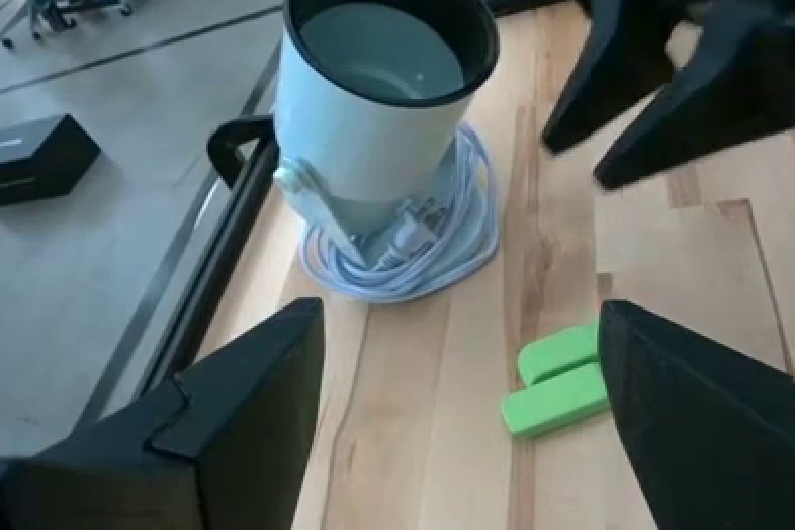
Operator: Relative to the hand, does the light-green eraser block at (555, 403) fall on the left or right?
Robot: Right.
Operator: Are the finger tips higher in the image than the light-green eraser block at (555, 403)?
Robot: Yes.
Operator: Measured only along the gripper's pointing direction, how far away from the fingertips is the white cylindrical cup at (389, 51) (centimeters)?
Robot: About 31.6 cm.
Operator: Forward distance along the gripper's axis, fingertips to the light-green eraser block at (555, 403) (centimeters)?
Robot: About 17.5 cm.
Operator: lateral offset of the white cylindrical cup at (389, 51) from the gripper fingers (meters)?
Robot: 0.019 m to the left.
